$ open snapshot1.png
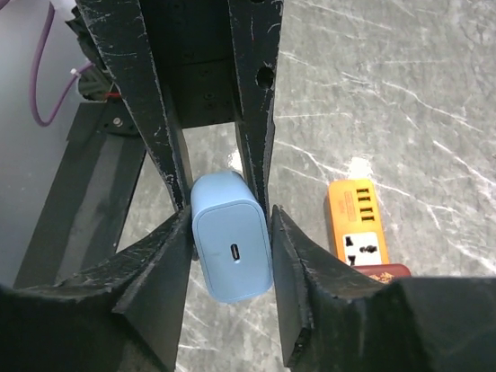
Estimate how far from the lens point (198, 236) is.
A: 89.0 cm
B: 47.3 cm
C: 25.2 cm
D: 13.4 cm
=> D
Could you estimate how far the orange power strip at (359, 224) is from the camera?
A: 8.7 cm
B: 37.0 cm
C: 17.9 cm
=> B
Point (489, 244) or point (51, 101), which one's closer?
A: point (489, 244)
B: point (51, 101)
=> A
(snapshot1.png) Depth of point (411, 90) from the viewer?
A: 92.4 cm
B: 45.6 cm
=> B
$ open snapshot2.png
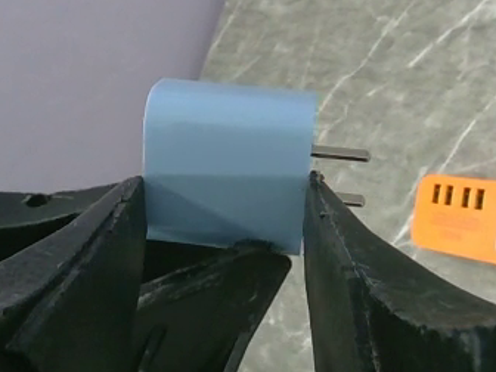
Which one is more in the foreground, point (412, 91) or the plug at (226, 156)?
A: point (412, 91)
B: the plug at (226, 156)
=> B
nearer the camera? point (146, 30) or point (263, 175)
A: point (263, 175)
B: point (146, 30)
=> A
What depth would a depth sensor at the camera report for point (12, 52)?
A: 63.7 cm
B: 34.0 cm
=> A
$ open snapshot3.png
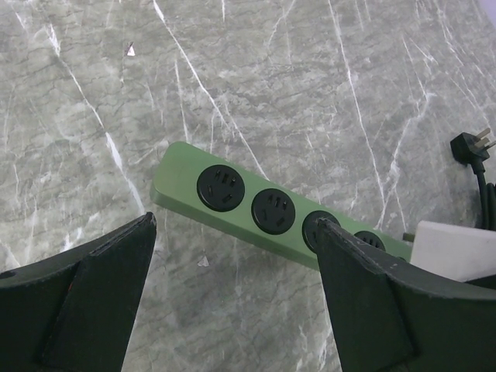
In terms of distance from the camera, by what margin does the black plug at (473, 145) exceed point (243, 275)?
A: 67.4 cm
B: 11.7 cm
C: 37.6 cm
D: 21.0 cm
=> B
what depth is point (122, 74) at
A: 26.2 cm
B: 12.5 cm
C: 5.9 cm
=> A
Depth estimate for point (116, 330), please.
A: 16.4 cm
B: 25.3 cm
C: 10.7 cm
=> C
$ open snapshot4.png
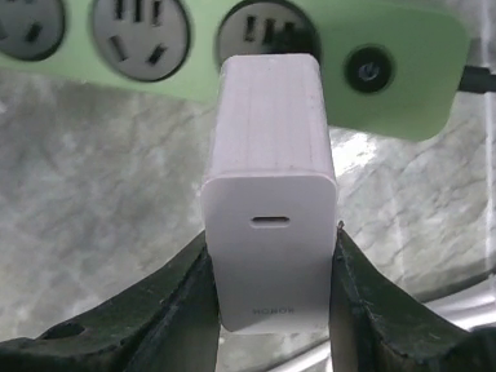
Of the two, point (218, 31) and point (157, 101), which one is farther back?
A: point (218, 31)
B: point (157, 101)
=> B
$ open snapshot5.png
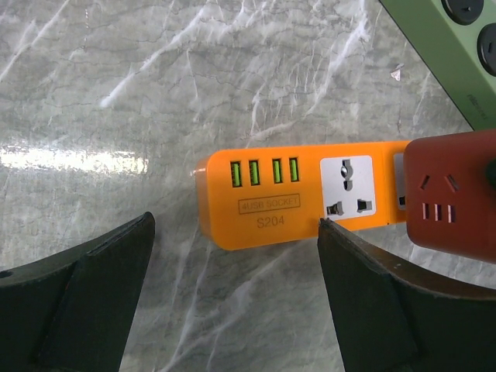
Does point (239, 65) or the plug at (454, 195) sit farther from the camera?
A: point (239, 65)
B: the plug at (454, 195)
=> A
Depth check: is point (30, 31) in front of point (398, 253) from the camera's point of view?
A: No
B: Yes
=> B
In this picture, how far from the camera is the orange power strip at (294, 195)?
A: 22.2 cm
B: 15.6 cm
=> B
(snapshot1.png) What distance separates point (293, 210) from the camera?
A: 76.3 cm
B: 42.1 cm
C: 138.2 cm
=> B
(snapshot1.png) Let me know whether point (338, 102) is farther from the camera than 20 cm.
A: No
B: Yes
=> B
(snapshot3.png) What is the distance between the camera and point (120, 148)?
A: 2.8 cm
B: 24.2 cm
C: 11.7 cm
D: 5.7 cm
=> B
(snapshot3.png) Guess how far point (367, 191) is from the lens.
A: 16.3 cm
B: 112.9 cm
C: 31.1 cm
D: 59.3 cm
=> C
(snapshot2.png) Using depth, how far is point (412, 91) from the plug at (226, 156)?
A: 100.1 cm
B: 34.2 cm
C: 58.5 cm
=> B
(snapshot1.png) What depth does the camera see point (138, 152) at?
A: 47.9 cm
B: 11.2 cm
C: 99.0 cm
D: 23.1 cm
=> A
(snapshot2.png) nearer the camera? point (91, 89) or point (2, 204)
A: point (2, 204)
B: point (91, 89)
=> A
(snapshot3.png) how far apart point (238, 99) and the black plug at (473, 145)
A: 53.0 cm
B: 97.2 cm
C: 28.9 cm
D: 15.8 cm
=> C
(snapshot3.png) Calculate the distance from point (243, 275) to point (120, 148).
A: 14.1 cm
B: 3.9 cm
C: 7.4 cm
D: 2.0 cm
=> A
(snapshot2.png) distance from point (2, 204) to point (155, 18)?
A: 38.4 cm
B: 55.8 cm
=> B
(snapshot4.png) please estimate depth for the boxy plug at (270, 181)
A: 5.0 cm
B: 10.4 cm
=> B
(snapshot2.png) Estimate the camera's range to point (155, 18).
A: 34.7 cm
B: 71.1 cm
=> B
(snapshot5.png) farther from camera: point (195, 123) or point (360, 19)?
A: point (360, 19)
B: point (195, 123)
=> A
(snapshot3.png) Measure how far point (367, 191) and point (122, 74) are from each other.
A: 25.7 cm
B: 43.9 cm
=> A
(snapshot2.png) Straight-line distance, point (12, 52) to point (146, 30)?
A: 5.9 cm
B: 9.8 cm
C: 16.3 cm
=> C
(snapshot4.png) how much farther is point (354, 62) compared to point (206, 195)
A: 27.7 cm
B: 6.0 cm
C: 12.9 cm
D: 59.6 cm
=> B
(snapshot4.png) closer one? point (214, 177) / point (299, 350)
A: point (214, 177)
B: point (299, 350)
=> A
